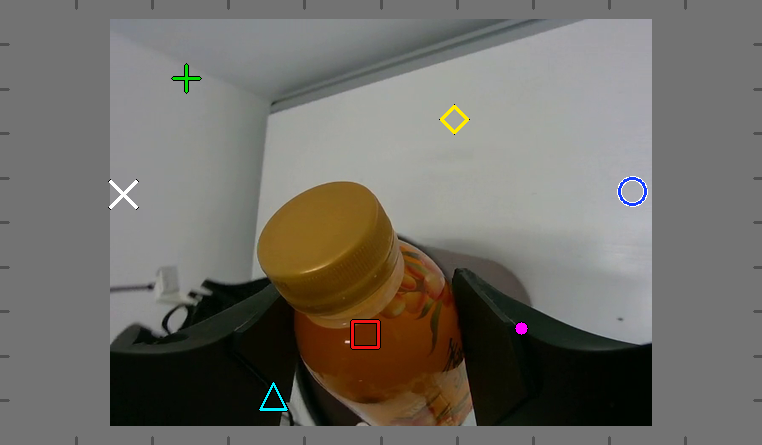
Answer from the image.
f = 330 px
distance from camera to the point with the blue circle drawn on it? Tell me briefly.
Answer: Depth: 37.7 cm.
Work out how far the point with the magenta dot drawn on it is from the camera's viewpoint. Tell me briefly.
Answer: Somewhere near 8.0 cm.
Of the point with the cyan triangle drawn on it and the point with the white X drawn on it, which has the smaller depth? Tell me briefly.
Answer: Pretty sure it's the point with the cyan triangle drawn on it.
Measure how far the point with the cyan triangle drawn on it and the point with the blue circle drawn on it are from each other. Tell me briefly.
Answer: About 43.0 cm apart.
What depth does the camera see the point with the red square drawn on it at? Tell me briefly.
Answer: That's 9.8 cm.
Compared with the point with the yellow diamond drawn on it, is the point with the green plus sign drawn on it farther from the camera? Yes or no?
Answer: yes
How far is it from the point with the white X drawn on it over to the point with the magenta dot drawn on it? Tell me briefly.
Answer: I get 88.8 cm.
